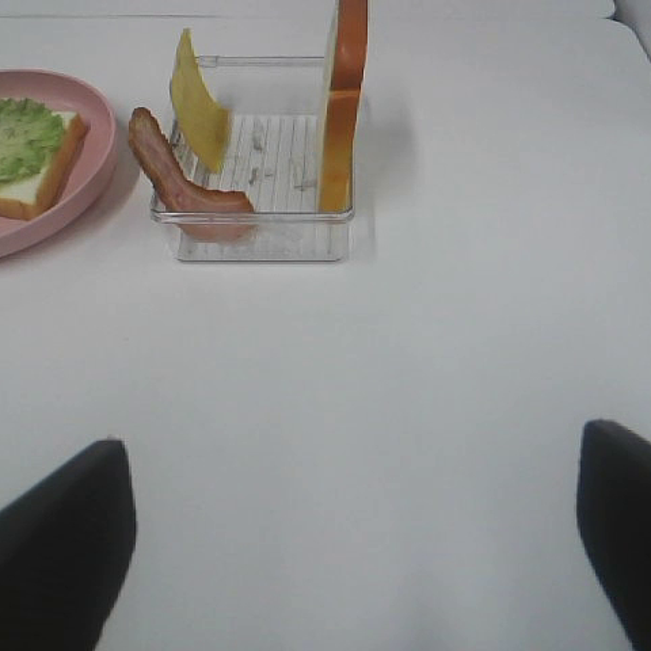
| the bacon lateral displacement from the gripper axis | left by 105 millimeters |
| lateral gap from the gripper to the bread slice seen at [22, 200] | left by 221 millimeters |
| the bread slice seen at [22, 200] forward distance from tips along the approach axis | 380 millimeters |
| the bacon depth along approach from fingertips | 349 millimeters |
